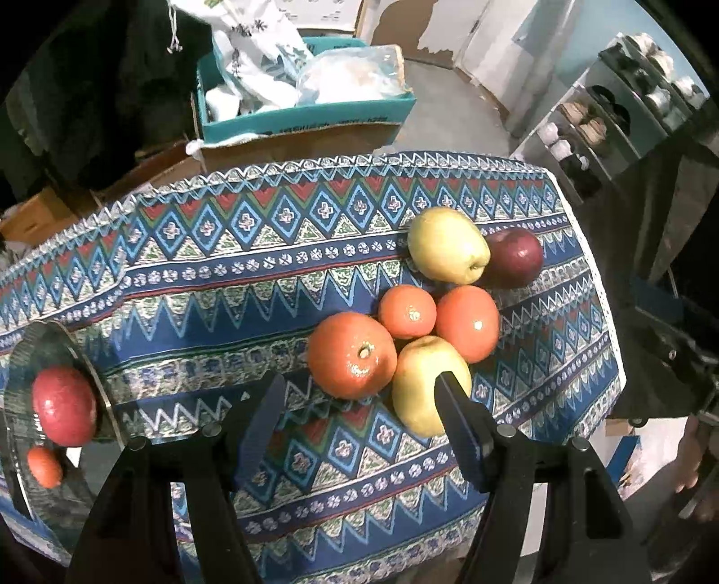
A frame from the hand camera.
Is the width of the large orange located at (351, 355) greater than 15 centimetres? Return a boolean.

False

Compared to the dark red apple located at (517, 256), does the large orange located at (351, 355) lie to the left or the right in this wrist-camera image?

left

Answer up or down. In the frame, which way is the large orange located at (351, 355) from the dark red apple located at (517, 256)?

down

